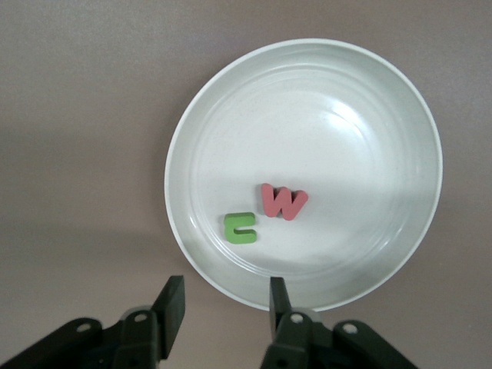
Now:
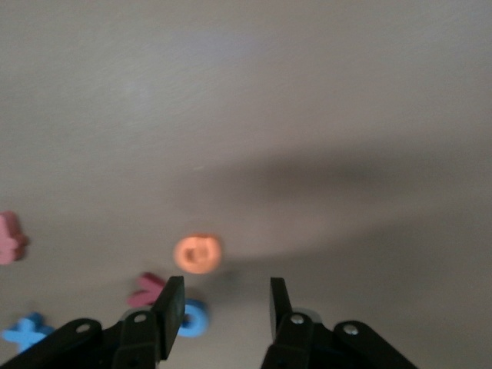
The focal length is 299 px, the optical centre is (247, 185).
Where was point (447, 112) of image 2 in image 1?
[68, 115]
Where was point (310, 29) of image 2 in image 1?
out of view
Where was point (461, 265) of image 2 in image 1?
[62, 242]
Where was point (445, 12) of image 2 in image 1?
[78, 35]
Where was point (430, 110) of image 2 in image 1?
[55, 108]
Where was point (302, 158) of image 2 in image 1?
out of view
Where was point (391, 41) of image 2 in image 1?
[30, 39]
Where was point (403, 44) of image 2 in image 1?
[40, 45]
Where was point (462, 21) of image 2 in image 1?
[90, 48]
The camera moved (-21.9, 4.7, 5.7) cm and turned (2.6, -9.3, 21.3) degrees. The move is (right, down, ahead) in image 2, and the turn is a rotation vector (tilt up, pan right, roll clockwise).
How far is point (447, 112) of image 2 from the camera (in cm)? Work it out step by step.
In image 1: (68, 115)
Lens distortion: small
Corrected for the turn = (68, 115) rotated by (-2.6, 9.3, -21.3) degrees = (119, 189)
Parallax in x = 119 − 447 = -328 px
Pixels from centre = 119 − 247 = -128 px
Depth = (focal length × move right − pixels from centre × move ahead) ÷ parallax = (299 × (-21.9) − (-128) × 5.7) ÷ (-328) = (-6548.1 − (-729.6)) ÷ (-328) = -5818.5 ÷ (-328) = 17.7 cm
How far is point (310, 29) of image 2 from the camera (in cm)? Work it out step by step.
In image 1: out of view, so can't triangulate
Estimated depth ≈ 16.9 cm
